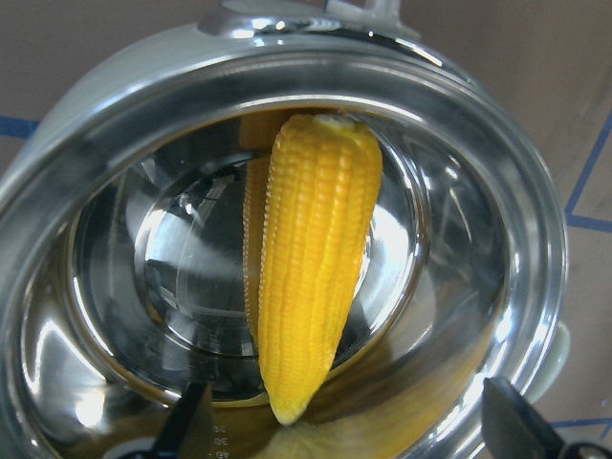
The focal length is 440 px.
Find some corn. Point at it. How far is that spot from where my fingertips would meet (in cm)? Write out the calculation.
Where the fingertips would meet: at (342, 389), depth ≈ 16.0 cm
Corn: at (326, 162), depth ≈ 17.5 cm
Forward = object depth - fingertip depth = 17.5 - 16.0 = 1.5 cm
Right of the fingertips ≈ -0.5 cm
Down from the fingertips ≈ -8.5 cm
Total distance = √(forward² + right² + down²) = √(1.5² + (-0.5)² + (-8.5)²) = 8.6 cm
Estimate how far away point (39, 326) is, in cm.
17.5
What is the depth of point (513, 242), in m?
0.192
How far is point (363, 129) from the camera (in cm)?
18.1
